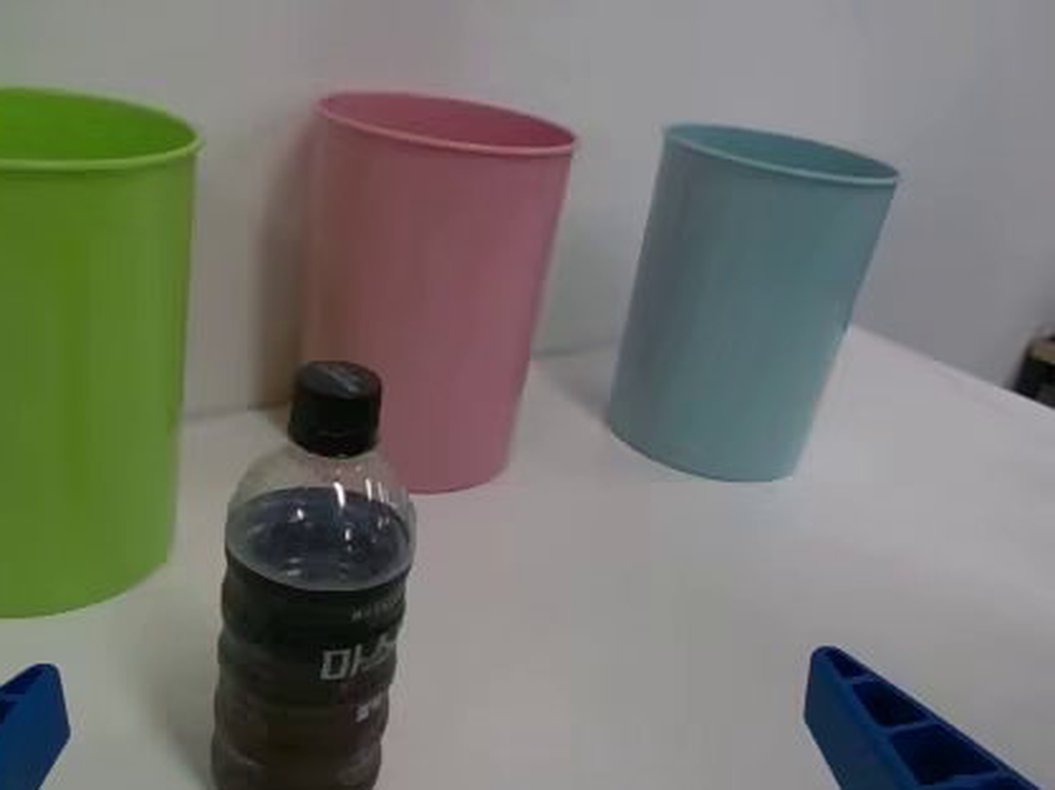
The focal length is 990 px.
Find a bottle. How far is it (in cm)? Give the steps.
Location: (316, 604)
Edges: (220, 591), (404, 604)
Size in the image = sqrt((404 - 220)^2 + (604 - 591)^2) = 184 px
Actual size ≈ 6.5 cm
Distance from the camera = focal length * actual size / size in the image = 990 * 6.5 / 184 = 35.0 cm
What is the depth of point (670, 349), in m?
0.696
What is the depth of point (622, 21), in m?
0.751
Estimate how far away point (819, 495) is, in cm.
70.7
